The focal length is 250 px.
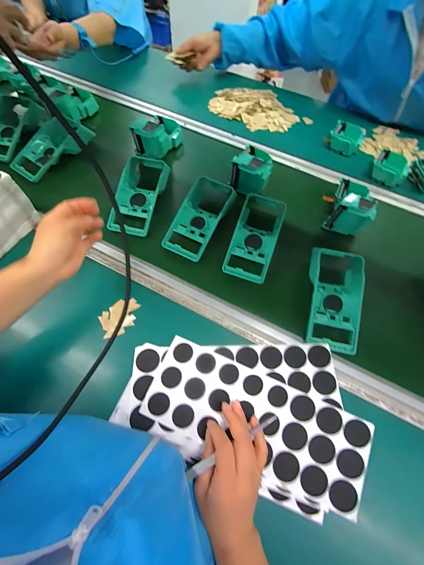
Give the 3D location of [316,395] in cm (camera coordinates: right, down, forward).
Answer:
(15.1, 16.4, 35.9)

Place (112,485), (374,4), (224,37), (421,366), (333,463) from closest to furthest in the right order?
(112,485) < (333,463) < (421,366) < (374,4) < (224,37)

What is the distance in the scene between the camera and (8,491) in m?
0.19

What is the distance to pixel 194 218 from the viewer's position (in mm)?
508

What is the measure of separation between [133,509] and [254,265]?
1.216 ft

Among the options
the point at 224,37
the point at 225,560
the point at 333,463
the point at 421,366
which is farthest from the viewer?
the point at 224,37

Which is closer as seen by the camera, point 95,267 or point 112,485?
point 112,485

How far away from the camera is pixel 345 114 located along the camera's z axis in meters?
0.75

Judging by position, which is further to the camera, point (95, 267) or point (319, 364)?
point (95, 267)

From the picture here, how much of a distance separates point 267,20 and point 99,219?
2.638ft

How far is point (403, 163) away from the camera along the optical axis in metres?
0.58

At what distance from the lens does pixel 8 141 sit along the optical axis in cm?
58.7

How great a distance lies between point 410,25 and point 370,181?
0.34 metres

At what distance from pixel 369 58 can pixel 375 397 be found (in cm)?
81.5

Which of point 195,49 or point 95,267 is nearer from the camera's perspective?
point 95,267

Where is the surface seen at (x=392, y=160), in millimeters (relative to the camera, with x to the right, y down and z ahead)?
(436, -296, 598)

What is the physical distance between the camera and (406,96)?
626mm

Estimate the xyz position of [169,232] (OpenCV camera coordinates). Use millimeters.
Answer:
(-83, -97, 482)

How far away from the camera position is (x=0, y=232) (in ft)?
1.43

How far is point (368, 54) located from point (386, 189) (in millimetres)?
367

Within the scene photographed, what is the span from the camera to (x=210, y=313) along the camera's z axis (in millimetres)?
432

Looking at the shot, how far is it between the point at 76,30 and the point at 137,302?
0.73 metres

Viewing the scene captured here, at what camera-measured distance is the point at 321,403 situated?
1.157 feet
